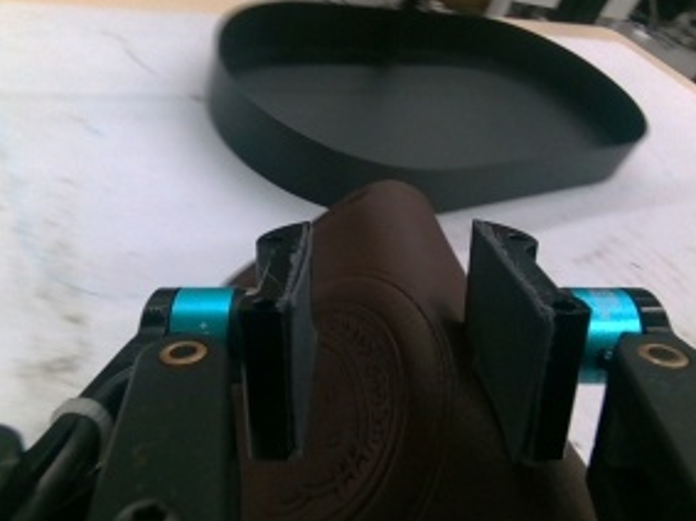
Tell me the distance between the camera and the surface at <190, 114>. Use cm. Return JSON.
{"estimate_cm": 25.4}

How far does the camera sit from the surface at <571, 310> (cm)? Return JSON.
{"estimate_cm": 7.7}

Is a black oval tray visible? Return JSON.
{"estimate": true}

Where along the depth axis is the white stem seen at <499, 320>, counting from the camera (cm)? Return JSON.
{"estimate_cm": null}

